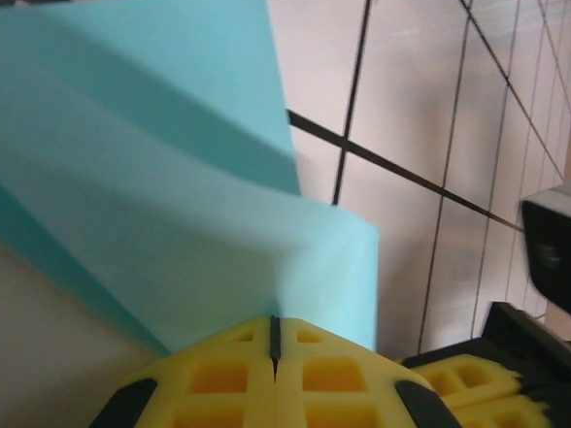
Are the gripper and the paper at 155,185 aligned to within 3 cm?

no

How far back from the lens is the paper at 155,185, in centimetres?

8.0

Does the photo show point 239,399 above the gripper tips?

no

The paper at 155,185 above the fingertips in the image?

yes

